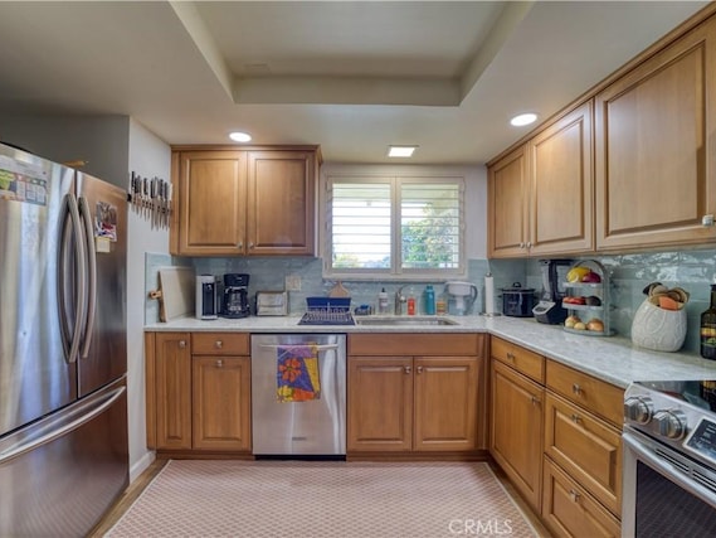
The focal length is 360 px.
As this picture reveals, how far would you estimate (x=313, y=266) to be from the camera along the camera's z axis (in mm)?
2985

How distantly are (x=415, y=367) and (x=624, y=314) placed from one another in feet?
3.91

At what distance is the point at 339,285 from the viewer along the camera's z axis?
2961 millimetres

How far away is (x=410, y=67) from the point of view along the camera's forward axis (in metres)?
1.86

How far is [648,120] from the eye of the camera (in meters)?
1.50

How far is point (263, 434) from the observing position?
2294 mm

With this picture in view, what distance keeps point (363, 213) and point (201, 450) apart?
2061mm

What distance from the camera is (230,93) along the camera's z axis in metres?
1.85

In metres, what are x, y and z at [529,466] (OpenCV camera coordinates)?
(0.84, 0.98, 1.84)

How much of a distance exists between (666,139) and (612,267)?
0.96 m

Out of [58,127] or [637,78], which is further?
[58,127]

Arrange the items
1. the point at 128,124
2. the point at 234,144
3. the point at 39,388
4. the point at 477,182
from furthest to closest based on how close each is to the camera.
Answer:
the point at 477,182, the point at 234,144, the point at 128,124, the point at 39,388

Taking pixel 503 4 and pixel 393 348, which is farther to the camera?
pixel 393 348

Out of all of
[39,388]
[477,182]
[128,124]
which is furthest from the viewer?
[477,182]

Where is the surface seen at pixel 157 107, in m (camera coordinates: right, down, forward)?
(-1.10, -0.88, 1.95)

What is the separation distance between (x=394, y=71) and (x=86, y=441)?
2.29 metres

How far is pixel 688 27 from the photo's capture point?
132 centimetres

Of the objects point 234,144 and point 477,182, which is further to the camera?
point 477,182

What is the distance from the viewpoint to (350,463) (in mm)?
2348

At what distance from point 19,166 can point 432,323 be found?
2524mm

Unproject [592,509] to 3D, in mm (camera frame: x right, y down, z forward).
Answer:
(867, 893, 1395)

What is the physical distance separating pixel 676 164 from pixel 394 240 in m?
1.85

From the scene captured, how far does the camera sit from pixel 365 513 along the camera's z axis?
1.87 metres
